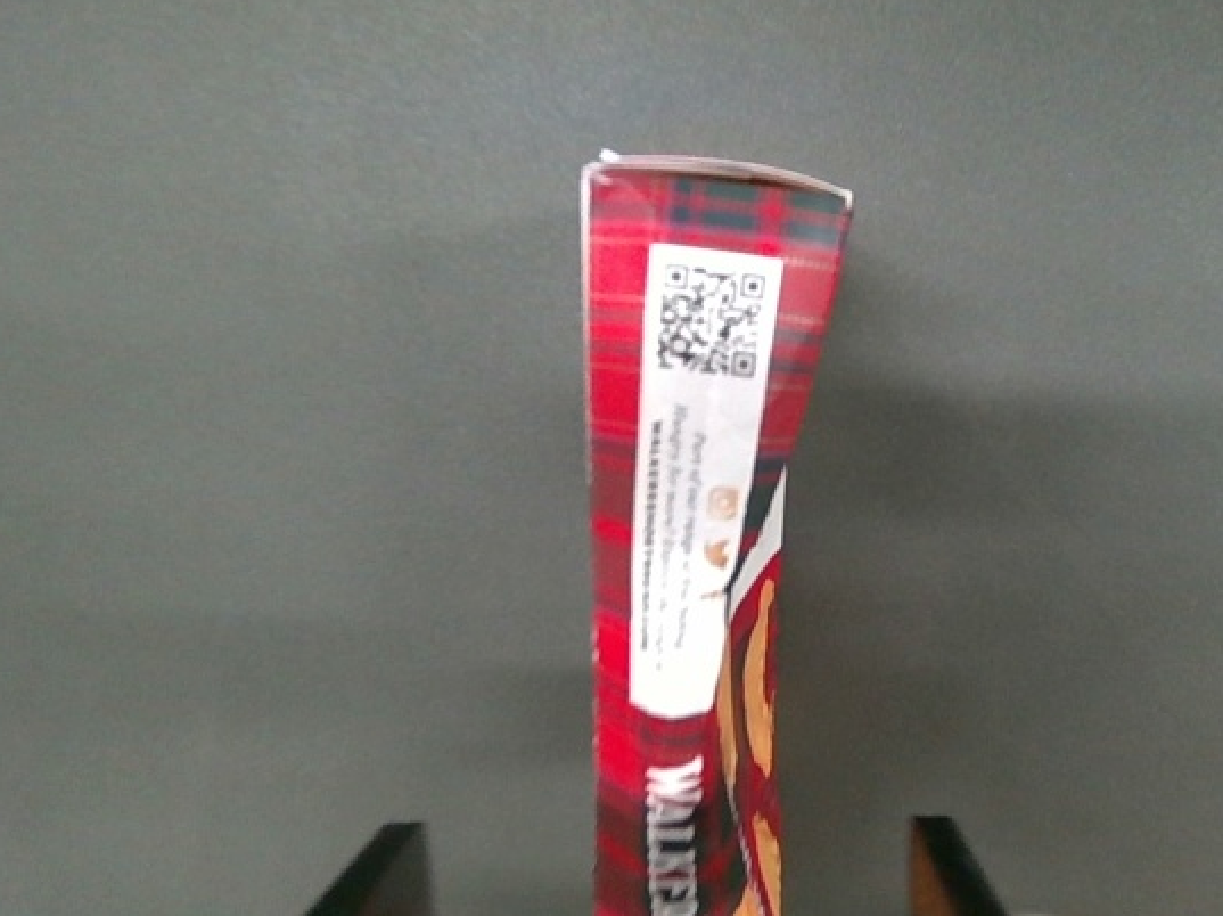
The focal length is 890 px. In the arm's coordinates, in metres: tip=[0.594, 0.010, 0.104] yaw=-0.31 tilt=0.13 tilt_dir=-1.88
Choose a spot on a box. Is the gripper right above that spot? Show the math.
Box: at (693, 630)
Going straight down, the gripper lands at: (663, 830)
Offset right in the picture ~ 0.007 m
Offset up in the picture ~ 0.044 m
Picture right, in the arm's axes = (cos(yaw), sin(yaw)) = (cos(-0.31), sin(-0.31)) = (0.952, -0.305)
Picture up, in the arm's axes = (-sin(yaw), cos(yaw)) = (0.305, 0.952)
Move = offset right * picture right + offset up * picture up = 0.007 * (0.952, -0.305) + 0.044 * (0.305, 0.952) = (0.020, 0.040) m
Target = tip + move = (0.594, 0.010) + (0.020, 0.040) = (0.614, 0.050) m
Distance to move = sqrt(0.020**2 + 0.040**2) = 0.045 m
Lined up (within 0.02 m)? 0.045 >= 0.02, so no
